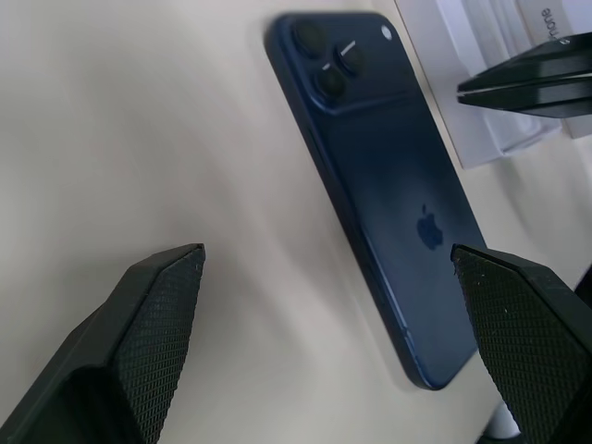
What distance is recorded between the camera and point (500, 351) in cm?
7.9

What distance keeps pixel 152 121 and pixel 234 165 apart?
0.095 feet

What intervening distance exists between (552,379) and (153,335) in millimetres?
72

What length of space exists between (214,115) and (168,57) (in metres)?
0.022

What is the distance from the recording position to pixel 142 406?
0.209 feet

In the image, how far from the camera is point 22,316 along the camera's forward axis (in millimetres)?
84

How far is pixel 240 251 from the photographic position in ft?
0.395

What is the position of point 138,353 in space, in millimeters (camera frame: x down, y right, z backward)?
(22, -27, -62)

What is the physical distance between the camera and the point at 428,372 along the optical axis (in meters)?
0.156

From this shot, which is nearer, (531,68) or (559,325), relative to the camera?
(559,325)

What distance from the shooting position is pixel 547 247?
0.264 meters

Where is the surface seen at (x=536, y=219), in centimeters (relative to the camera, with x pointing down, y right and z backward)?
(-0.3, 17.5, -26.1)

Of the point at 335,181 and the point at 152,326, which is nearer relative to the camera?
the point at 152,326

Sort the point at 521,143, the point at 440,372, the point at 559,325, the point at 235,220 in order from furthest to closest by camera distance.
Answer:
the point at 521,143
the point at 440,372
the point at 235,220
the point at 559,325

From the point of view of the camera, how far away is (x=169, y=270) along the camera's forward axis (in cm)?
7.7

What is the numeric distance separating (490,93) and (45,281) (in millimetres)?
183

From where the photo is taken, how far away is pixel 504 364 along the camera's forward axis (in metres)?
0.077

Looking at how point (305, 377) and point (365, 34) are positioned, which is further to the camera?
point (365, 34)

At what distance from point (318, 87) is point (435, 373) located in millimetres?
131

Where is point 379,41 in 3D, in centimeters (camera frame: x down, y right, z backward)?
(-9.0, 4.1, -17.7)

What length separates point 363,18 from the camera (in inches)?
6.76

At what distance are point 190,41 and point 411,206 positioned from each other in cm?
11.4

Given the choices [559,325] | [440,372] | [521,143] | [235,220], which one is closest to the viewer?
[559,325]
